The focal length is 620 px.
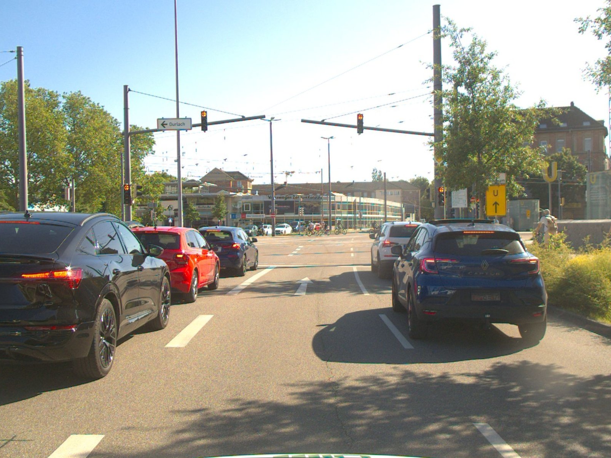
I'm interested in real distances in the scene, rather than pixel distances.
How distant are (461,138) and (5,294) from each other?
597 inches

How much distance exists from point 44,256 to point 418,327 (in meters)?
4.86

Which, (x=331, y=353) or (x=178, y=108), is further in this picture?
(x=178, y=108)

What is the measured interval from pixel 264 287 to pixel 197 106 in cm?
1419

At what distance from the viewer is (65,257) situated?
5442mm

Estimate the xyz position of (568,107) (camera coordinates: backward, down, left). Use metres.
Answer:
(-18.33, -3.40, -7.73)

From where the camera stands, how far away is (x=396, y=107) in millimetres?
28632

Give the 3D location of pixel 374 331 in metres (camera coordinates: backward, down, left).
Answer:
(-8.98, 1.42, -0.99)

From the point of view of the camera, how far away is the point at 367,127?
2751 centimetres

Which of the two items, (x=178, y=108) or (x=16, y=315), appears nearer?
(x=16, y=315)

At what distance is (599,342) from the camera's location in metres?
8.32

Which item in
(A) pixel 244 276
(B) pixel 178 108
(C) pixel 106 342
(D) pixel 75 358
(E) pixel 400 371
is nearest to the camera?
(D) pixel 75 358

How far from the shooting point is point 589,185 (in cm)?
3914

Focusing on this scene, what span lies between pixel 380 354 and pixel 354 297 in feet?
18.7

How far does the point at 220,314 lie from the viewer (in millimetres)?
10453

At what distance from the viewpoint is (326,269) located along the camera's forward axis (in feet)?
71.7

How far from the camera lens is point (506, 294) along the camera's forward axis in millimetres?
7944

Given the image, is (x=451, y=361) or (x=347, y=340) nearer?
(x=451, y=361)

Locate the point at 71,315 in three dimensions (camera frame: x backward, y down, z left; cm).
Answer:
(-544, 74, 209)

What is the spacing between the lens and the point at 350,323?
985cm

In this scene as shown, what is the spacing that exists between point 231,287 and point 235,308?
150 inches

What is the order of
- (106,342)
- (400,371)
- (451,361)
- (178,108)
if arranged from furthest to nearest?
(178,108) → (451,361) → (400,371) → (106,342)

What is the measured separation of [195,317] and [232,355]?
293cm
